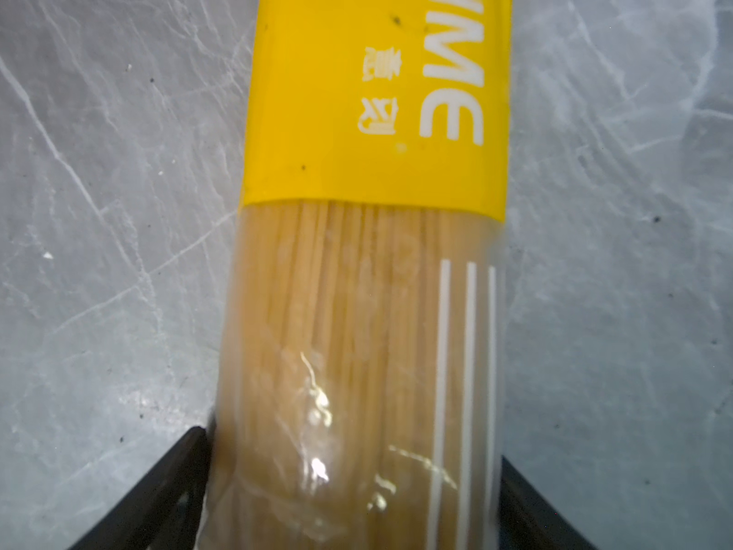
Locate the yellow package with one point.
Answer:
(365, 266)

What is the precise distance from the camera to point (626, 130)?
118 millimetres

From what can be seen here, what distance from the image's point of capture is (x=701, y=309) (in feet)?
0.370

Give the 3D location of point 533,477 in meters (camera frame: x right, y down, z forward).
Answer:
(0.052, 0.059, 0.103)

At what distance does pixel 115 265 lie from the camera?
99 mm

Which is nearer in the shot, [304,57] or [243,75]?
[304,57]

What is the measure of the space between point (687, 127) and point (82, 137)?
218mm

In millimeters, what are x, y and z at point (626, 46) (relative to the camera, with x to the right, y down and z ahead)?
(95, -79, 121)

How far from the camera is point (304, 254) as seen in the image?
78 mm

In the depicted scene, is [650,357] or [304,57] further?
[650,357]

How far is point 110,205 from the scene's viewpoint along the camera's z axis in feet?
0.331

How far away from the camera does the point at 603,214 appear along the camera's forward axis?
0.114 meters

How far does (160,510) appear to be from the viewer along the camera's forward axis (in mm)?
61

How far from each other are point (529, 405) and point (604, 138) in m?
0.091

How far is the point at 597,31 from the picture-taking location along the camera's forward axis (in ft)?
0.397

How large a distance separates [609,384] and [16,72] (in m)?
0.235

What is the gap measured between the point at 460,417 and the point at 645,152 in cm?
11.1
